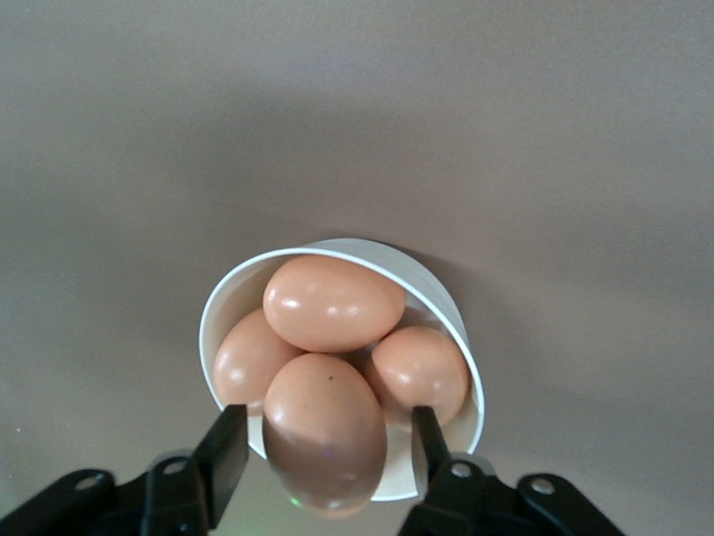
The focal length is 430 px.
Input: Need to know the nearer one: the spot at (105, 382) or the topmost egg near (324, 424).
Output: Comparing the spot at (105, 382) and the topmost egg near (324, 424), the smaller distance from the camera belongs to the topmost egg near (324, 424).
Input: how far away is the spot at (46, 104) from the camera in this shot
I need it in centimeters. No need to be exact.
Output: Looking through the camera, the spot at (46, 104) is about 22 centimeters away.
Input: Now find how far the spot at (46, 104) is from the topmost egg near (324, 424). I need it in centimeters. No need to be exact.
Output: Straight-line distance, the topmost egg near (324, 424) to the spot at (46, 104): 21 centimeters.
Input: The spot at (578, 251) is how far from the camera (centimeters)? No need to be exact.
Output: From the lens, the spot at (578, 251) is about 16 centimeters away.
Input: How much more distant from the viewpoint is the spot at (80, 191) than the spot at (550, 116) (centimeters)? No need to be exact.
Output: The front-to-back separation from the spot at (550, 116) back to the spot at (80, 191) is 9 centimeters.
Input: Check: the spot at (329, 328) nearer than 10 centimeters to camera? Yes or no?
Output: No.
Input: Along the viewing direction, how far away is the spot at (65, 113) (centimeters)? No need to be exact.
Output: The estimated depth of the spot at (65, 113) from the camera is 22 centimeters.
